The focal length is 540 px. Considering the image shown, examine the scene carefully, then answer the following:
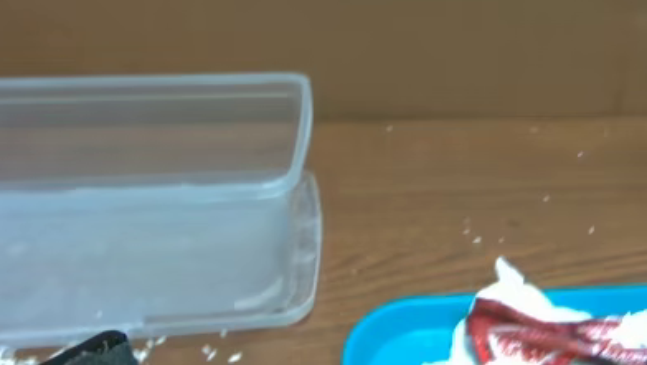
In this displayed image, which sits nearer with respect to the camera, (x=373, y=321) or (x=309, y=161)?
(x=373, y=321)

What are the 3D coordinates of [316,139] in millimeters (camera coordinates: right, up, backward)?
(-6, 46, -584)

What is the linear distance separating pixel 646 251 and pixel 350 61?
0.35 m

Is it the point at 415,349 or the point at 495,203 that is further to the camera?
the point at 495,203

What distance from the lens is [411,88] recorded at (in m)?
0.60

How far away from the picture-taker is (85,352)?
8.7cm

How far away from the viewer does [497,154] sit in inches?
21.12

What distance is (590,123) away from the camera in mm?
591

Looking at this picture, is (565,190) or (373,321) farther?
(565,190)

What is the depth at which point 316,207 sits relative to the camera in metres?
0.46

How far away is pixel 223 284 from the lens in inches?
13.38

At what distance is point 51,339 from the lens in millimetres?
346

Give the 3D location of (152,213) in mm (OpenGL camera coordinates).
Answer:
(-92, -17, -309)

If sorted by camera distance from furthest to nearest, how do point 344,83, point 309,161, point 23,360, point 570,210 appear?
point 344,83
point 309,161
point 570,210
point 23,360

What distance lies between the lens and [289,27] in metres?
0.57

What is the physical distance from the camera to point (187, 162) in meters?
0.50

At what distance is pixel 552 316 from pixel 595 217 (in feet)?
0.53

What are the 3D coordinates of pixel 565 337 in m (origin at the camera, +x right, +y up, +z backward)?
(0.132, -0.085, -0.279)

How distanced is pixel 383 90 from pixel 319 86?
0.07 metres

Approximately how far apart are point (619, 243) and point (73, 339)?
38.8 cm

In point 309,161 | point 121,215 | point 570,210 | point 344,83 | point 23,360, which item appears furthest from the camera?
point 344,83

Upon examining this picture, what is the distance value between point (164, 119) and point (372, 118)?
245 mm

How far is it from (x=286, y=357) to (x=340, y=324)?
1.61 inches
